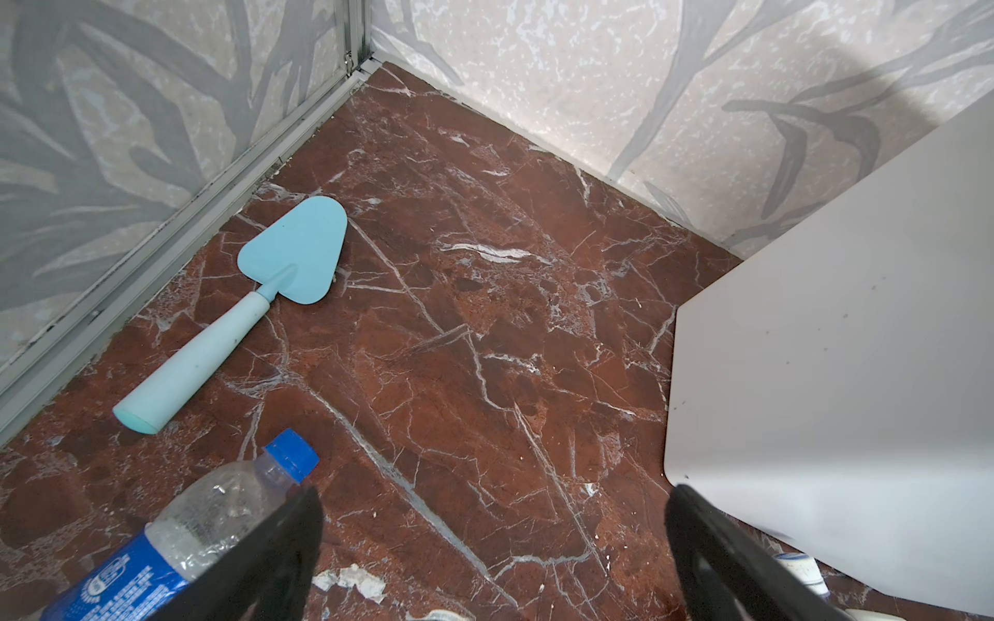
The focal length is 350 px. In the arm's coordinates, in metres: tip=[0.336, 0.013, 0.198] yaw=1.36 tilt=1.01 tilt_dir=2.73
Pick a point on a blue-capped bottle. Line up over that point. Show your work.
Blue-capped bottle: pixel (215, 516)
Where the gripper would land: (409, 515)
Error right in the image: about -0.106 m
Error up in the image: about 0.000 m
Image right, in the arm's axes = (cos(yaw), sin(yaw)) = (cos(1.36), sin(1.36)) = (0.209, 0.978)
Image up, in the arm's axes = (-sin(yaw), cos(yaw)) = (-0.978, 0.209)
Move = error right * image right + error up * image up = -0.106 * (0.209, 0.978) + 0.000 * (-0.978, 0.209) = (-0.022, -0.104) m
Goal = tip + move = (0.336, 0.013) + (-0.022, -0.104) = (0.314, -0.091) m
Length of the move = sqrt((-0.022)^2 + (-0.104)^2) = 0.106 m
Lined up before moving (within 0.02 m)? 0.106 >= 0.02, so no
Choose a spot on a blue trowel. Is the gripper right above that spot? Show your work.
Blue trowel: pixel (237, 322)
Where the gripper would land: (409, 515)
Error right in the image: about -0.138 m
Error up in the image: about 0.114 m
Image right, in the arm's axes = (cos(yaw), sin(yaw)) = (cos(1.36), sin(1.36)) = (0.209, 0.978)
Image up, in the arm's axes = (-sin(yaw), cos(yaw)) = (-0.978, 0.209)
Move = error right * image right + error up * image up = -0.138 * (0.209, 0.978) + 0.114 * (-0.978, 0.209) = (-0.140, -0.111) m
Goal = tip + move = (0.336, 0.013) + (-0.140, -0.111) = (0.196, -0.098) m
Length of the move = sqrt((-0.140)^2 + (-0.111)^2) = 0.179 m
Lined up (within 0.02 m)? 0.179 >= 0.02, so no
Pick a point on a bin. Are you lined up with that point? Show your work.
Bin: pixel (834, 376)
Where the gripper would land: (409, 515)
Error right in the image: about 0.230 m
Error up in the image: about 0.068 m
Image right, in the arm's axes = (cos(yaw), sin(yaw)) = (cos(1.36), sin(1.36)) = (0.209, 0.978)
Image up, in the arm's axes = (-sin(yaw), cos(yaw)) = (-0.978, 0.209)
Move = error right * image right + error up * image up = 0.230 * (0.209, 0.978) + 0.068 * (-0.978, 0.209) = (-0.018, 0.239) m
Goal = tip + move = (0.336, 0.013) + (-0.018, 0.239) = (0.318, 0.252) m
Length of the move = sqrt((-0.018)^2 + 0.239^2) = 0.240 m
Lined up (within 0.02 m)? 0.240 >= 0.02, so no
